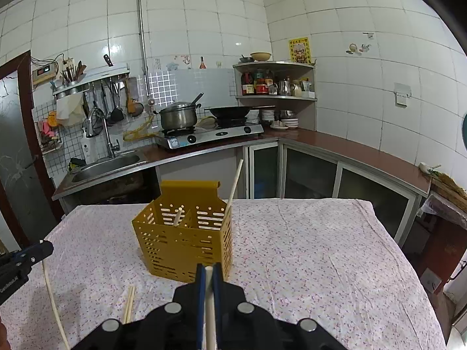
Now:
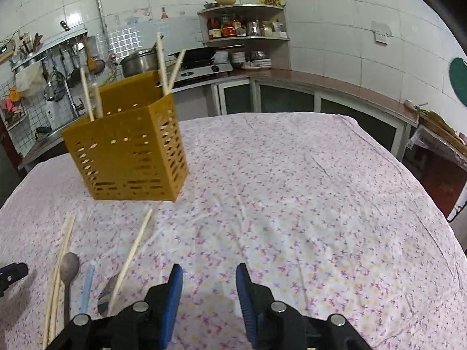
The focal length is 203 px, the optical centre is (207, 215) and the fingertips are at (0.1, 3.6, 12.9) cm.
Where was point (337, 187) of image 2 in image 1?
[343, 286]
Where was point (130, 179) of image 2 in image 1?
[190, 271]
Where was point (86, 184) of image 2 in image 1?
[144, 259]
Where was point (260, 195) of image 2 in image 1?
[287, 293]
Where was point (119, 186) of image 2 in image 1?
[178, 272]
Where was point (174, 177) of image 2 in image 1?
[225, 274]
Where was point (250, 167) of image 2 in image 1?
[281, 265]
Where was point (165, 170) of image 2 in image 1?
[222, 272]
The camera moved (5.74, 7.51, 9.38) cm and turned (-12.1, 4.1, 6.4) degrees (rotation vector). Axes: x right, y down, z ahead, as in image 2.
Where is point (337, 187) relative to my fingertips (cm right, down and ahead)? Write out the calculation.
Match in image 1: (343, 286)
Lens distortion: too large to triangulate
Estimated depth: about 23.8 cm
Right of the camera: about 18.0 cm
Down from the camera: about -3.9 cm
Offset = (right, down, depth) - fingertips = (18.0, -3.9, 23.8) - (0.1, 3.6, 12.9) = (17.9, -7.5, 10.9) cm
Between the fingers? no
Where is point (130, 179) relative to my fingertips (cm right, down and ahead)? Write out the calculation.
Match in image 1: (190, 271)
Lens distortion: too large to triangulate
Estimated depth: about 25.6 cm
Right of the camera: about -10.4 cm
Down from the camera: about -4.8 cm
Offset = (right, down, depth) - fingertips = (-10.4, -4.8, 25.6) - (0.1, 3.6, 12.9) = (-10.5, -8.4, 12.7) cm
Between the fingers? no
